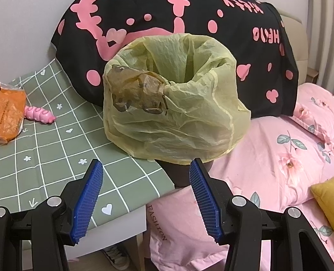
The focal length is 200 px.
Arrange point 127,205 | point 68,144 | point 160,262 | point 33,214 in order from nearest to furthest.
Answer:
point 33,214 < point 127,205 < point 68,144 < point 160,262

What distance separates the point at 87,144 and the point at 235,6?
63.8cm

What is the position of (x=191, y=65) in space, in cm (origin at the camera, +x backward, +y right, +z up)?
(-35.2, 4.8, 12.8)

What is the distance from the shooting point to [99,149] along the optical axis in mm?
301

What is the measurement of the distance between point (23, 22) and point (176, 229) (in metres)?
0.585

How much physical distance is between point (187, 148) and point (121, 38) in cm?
29.3

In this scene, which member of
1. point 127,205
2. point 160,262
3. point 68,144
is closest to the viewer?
point 127,205

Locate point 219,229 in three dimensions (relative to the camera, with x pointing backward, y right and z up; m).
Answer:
(-0.073, 0.022, -0.039)

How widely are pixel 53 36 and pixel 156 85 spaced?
348 millimetres

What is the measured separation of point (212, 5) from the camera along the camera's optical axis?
1.586 feet

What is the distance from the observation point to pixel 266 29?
0.643 metres

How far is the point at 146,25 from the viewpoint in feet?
1.299

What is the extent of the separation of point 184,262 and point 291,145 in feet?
1.506

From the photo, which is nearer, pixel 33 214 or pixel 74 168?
pixel 33 214

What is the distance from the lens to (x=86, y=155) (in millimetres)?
286

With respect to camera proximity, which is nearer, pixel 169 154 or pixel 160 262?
pixel 169 154

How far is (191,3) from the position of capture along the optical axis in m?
0.440

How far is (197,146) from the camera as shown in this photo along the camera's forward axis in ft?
0.860

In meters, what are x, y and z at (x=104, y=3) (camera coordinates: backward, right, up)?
(-0.373, -0.141, 0.309)

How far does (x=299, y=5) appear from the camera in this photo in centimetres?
104.4

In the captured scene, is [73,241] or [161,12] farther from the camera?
[161,12]

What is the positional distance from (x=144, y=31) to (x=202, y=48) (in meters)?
0.168

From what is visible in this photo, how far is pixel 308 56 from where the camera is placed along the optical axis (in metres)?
1.318
